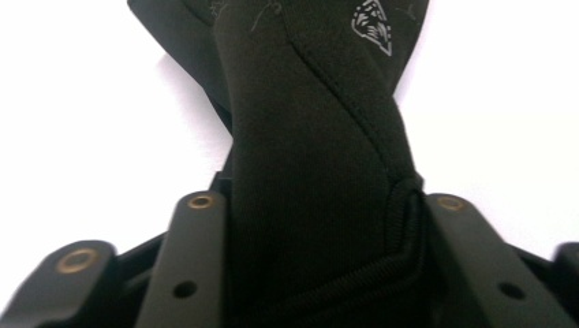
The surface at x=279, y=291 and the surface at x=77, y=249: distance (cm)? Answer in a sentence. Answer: The estimated distance from the surface at x=77, y=249 to the surface at x=279, y=291 is 4.5 centimeters.
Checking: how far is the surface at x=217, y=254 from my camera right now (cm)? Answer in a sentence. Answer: The surface at x=217, y=254 has a depth from the camera of 6.0 centimeters.
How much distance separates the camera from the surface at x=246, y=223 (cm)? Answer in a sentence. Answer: The surface at x=246, y=223 sits 7.4 centimeters from the camera.
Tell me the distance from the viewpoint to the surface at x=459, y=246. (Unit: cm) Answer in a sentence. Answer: In this image, the depth of the surface at x=459, y=246 is roughly 6.2 centimeters.
